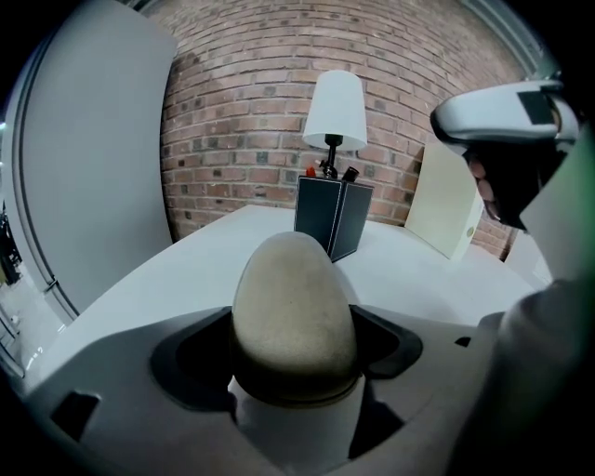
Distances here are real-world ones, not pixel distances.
The straight-line distance between the spot at pixel [319, 221] and the spot at pixel [165, 220] is 69 centimeters.
The spot at pixel [319, 221] has a depth from the camera of 20 centimeters.
The spot at pixel [178, 235] has a depth from the camera of 62 centimeters.
The picture puts the spot at pixel [200, 221] at a depth of 57 centimeters.
The distance from the spot at pixel [254, 289] to the spot at pixel [178, 235] is 80 centimeters.
The camera depth at the spot at pixel [203, 162] is 46 centimeters.
